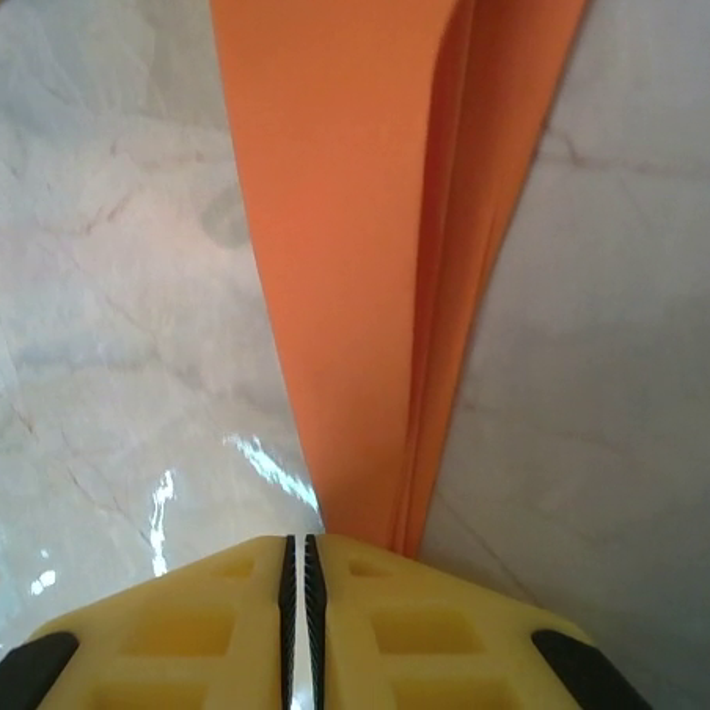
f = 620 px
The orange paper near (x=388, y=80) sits 69 mm from the gripper's fingertips.
